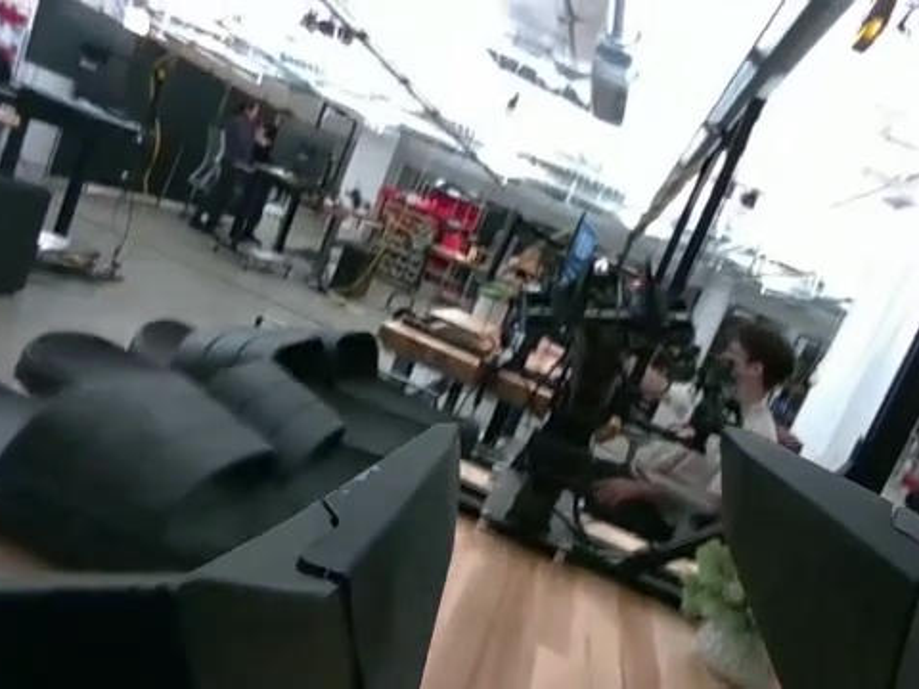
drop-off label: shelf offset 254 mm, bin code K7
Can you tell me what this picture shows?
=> It shows a tilted view past two dark gripper fingers of a wooden surface with black slide sandals and a small potted plant, with people and equipment in a busy workshop behind.
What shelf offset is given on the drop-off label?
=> 254 mm
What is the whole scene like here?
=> This looks like a bright, open workshop or lab seen at a slant, with desks, monitors, cables and red items in the background. A person in a light top sits on the right near some dark equipment, and others are by a desk farther back on the left. Dark footwear and a small green plant are close to the camera.
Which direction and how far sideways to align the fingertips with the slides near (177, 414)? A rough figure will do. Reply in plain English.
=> 18 centimeters to the left, approximately.
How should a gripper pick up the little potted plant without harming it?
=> Grip it gently around the pale pot rather than the leaves, and keep it upright.
